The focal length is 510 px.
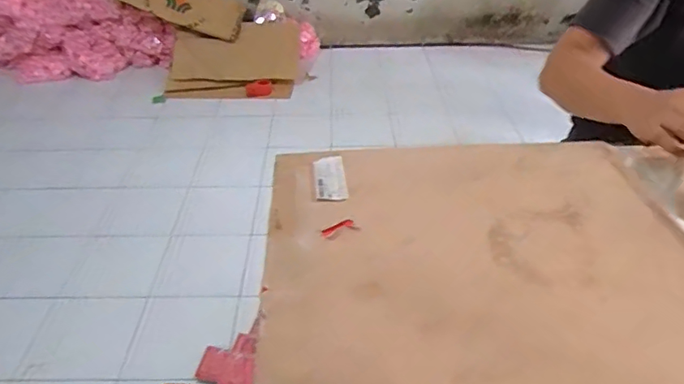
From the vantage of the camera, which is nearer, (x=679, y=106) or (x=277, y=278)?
(x=277, y=278)

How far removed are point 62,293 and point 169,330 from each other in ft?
1.582

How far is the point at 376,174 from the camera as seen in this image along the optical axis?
68.3cm

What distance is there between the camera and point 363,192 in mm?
643

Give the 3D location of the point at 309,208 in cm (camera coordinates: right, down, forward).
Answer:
(-3.9, 1.9, 61.7)

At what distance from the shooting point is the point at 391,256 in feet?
1.814

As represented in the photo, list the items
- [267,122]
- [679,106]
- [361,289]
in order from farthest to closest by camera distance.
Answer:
[267,122]
[679,106]
[361,289]

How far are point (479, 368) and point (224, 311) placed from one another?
140.4 cm

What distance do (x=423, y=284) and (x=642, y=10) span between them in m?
0.736

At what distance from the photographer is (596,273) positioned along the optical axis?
1.735ft

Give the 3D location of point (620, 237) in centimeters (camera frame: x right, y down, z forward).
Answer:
(30.1, 4.9, 56.6)

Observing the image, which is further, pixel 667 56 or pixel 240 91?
pixel 240 91

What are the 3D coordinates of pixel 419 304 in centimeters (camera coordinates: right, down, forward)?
(7.5, 11.0, 50.5)

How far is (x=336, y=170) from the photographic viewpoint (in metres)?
0.680

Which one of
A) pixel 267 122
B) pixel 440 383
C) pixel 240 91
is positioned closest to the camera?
pixel 440 383

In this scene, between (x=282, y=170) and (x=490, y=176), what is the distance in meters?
0.272

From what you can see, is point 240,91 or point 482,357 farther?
point 240,91

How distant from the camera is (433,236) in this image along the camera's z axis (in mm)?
575

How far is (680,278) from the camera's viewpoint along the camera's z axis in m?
0.520

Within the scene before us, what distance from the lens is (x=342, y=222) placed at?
59.3 cm

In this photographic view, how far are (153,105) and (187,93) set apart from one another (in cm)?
19.2

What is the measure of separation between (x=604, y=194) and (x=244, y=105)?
2262mm

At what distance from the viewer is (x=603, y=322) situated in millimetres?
481
